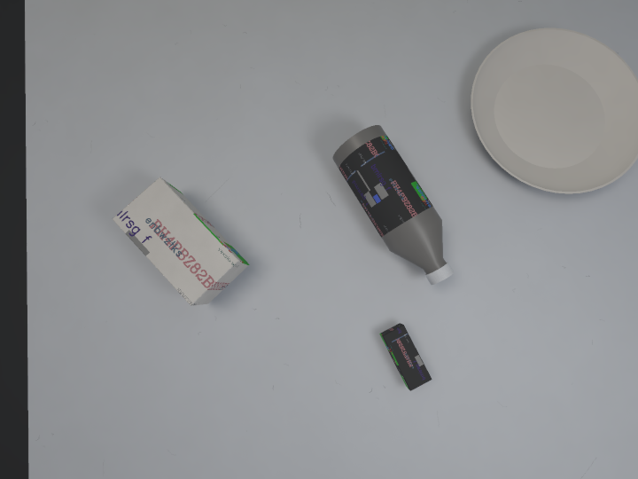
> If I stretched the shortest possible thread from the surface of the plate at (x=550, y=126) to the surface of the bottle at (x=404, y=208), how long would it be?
106 mm
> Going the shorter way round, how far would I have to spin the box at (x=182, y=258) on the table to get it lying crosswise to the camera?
46 deg
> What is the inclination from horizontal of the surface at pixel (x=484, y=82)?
27 deg
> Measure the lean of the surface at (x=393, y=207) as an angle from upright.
67 deg
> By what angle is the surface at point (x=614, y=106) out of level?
23 deg
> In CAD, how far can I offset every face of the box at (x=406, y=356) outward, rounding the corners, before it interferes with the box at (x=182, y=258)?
181 mm
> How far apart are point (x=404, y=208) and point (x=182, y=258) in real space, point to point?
247 mm
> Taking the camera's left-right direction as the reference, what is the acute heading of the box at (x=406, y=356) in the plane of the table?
64 deg
